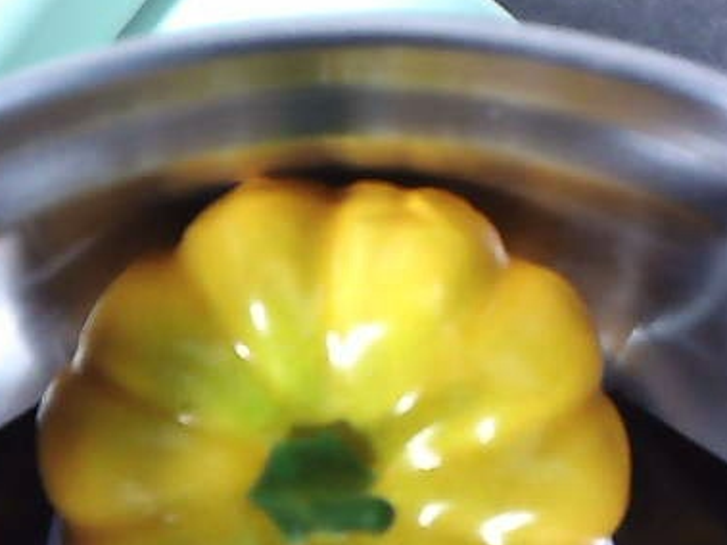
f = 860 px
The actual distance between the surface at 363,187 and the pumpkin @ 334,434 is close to 3cm.
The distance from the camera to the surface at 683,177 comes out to 13cm.
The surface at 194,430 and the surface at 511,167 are 6cm apart.
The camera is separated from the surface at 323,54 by 12cm.
